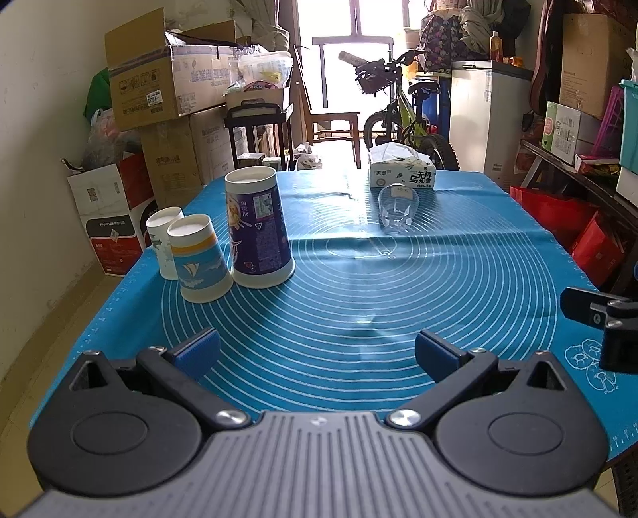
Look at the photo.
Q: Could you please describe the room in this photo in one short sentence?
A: It is a cluttered room with cardboard boxes, a bicycle and a bright window at the back.
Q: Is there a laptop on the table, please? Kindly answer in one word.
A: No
Q: I want the one farther from the camera, the tissue box at x=401, y=172 or the blue mat at x=359, y=303. Reply in plain English.
A: The tissue box, I'd say.
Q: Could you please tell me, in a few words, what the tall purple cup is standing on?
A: The blue mat
